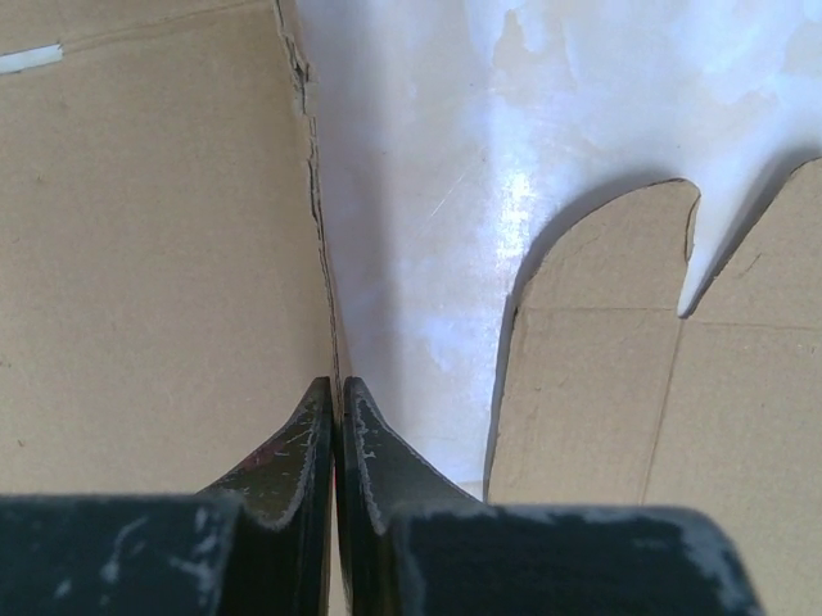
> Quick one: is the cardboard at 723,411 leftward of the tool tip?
Nope
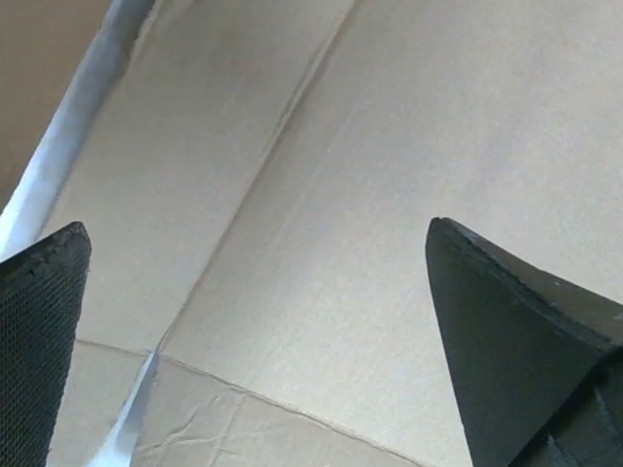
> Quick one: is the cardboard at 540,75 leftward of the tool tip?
Nope
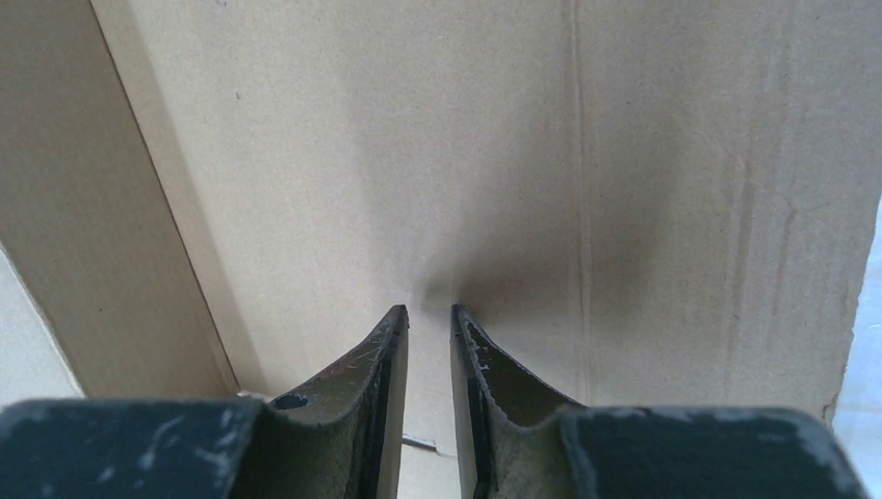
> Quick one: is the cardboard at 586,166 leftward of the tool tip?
Nope
